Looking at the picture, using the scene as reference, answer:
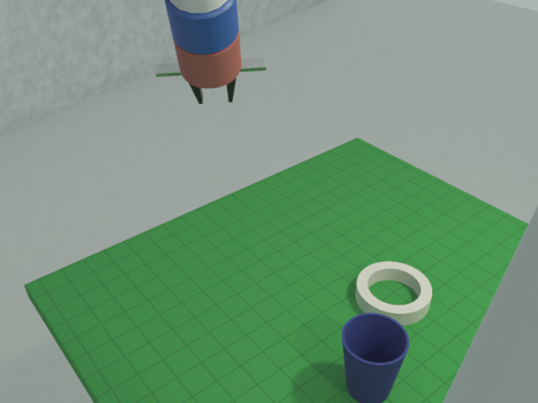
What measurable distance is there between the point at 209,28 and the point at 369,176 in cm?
63.1

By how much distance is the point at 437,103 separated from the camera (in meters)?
3.357

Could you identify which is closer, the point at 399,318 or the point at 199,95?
the point at 199,95

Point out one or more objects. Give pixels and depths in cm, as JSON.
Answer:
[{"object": "cup", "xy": [374, 347], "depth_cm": 68.2}]

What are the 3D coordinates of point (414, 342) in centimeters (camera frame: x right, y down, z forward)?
(19.5, 18.9, 73.9)

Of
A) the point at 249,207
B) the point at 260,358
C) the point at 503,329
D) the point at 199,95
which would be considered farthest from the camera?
the point at 249,207

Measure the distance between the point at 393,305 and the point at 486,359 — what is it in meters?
0.568

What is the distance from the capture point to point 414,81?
363.2cm

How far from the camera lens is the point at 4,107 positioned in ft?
10.004

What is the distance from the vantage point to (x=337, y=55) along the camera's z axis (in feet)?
13.255

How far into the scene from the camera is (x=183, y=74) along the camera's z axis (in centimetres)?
57.8

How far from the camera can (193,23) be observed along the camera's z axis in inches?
19.73

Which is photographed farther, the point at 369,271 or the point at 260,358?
the point at 369,271

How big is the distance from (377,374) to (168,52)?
3.579 meters

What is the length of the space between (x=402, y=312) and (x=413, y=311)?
0.016m

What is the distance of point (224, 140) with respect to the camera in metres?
3.011

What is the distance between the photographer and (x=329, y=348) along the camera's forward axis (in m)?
0.731

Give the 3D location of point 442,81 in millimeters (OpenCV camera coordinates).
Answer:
(1150, -799, 3638)
